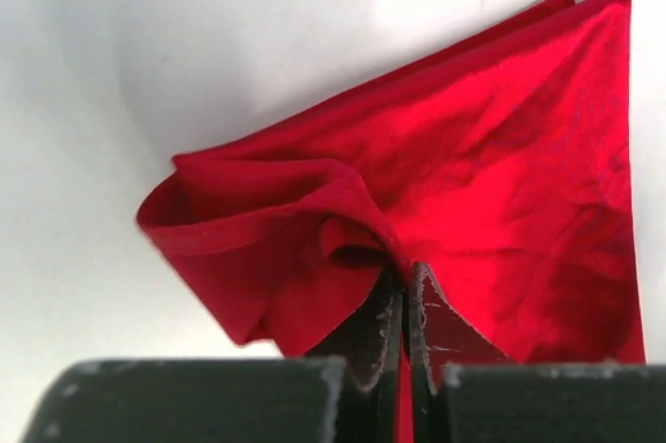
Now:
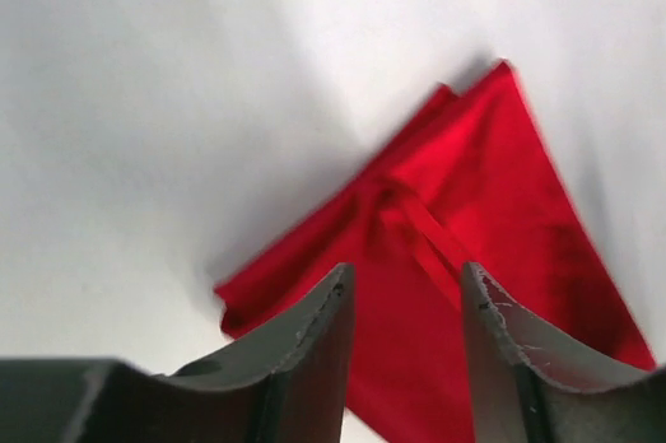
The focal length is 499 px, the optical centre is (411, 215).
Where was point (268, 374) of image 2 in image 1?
on the gripper
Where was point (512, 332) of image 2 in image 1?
on the gripper
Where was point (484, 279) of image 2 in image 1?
on the gripper
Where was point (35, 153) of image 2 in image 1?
out of view
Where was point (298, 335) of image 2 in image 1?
on the gripper
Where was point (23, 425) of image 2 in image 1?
on the gripper
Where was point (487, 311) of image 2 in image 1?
on the gripper
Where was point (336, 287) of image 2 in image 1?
on the gripper
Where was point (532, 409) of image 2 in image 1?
on the gripper
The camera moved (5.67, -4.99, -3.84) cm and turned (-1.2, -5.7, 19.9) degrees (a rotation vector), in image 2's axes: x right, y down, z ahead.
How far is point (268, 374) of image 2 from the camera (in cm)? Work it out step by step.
Match in image 1: it moves with the camera, so can't triangulate
Depth by eye ≈ 7.0 cm
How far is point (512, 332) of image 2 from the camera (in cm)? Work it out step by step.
Match in image 1: it moves with the camera, so can't triangulate
Depth by eye ≈ 9.2 cm
